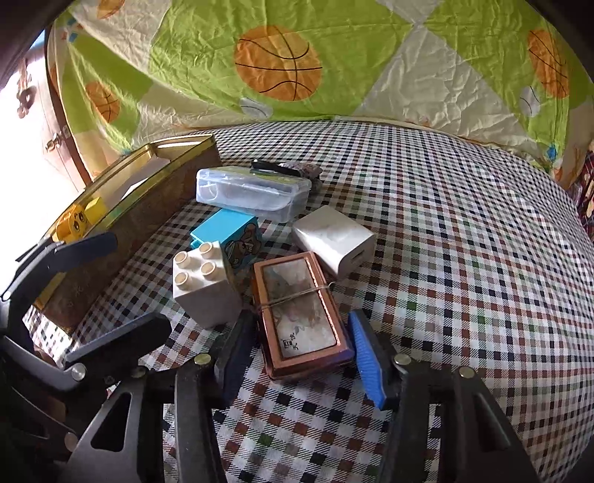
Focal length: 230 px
- Taking point (486, 323) as the closer one, how much farther is point (224, 65) (m)?
- 0.185 m
- Determine whether point (293, 193) is located at a distance greater than 0.06 m from the camera. Write 1 for yes and 0 for no.
- 1
- Looking at this photo, what's the depth of point (227, 214) (m)?
- 0.152 m
- In terms of distance to the camera, which is greater: point (172, 304) or point (142, 265)?
- Point (142, 265)
- distance point (142, 265) and point (172, 304)
Answer in m.
- 0.063 m
- How much distance separates the camera from point (462, 297) (m)?
- 0.123 m
- Please determine how far apart point (293, 193) and point (486, 323) are. Answer in m.
- 0.153 m
